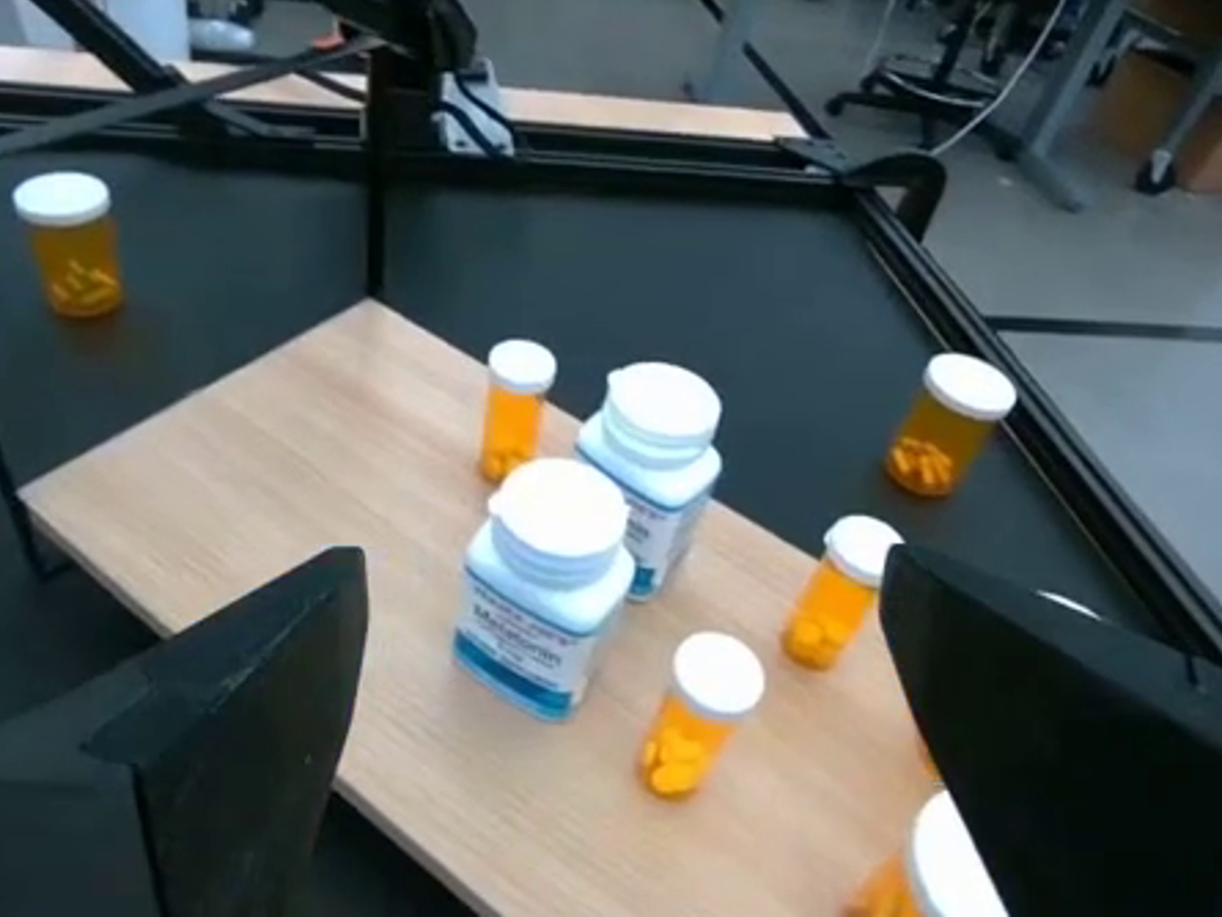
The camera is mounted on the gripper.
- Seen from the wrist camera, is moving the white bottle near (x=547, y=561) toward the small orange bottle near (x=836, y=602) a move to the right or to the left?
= right
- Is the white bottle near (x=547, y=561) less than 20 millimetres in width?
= no
